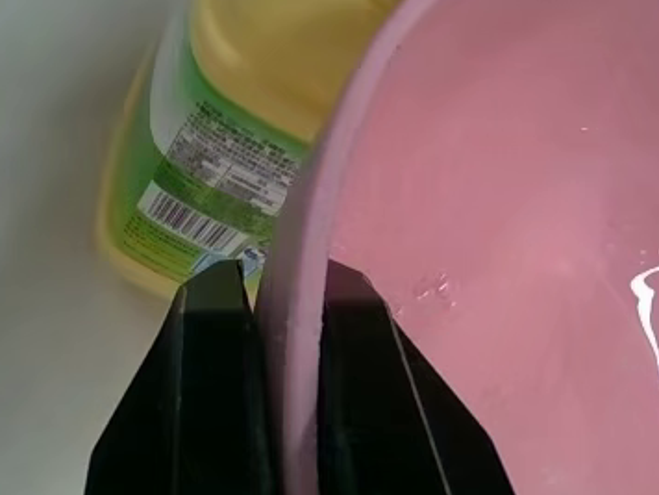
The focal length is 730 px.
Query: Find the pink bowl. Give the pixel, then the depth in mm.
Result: (576, 290), 154 mm
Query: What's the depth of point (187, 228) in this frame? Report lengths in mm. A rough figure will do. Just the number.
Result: 189
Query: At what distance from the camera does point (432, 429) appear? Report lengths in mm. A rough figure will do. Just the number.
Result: 66
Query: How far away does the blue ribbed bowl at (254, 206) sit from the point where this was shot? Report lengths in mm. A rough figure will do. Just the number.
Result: No blue ribbed bowl in view.
